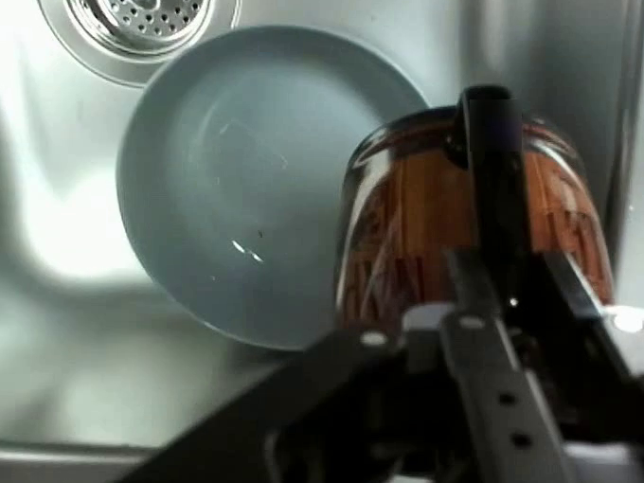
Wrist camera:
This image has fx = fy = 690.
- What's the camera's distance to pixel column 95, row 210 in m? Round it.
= 0.43
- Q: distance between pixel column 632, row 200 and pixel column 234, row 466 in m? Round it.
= 0.22
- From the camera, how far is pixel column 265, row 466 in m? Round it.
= 0.09
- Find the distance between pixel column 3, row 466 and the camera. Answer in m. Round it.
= 0.34
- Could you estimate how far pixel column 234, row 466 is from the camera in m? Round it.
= 0.09
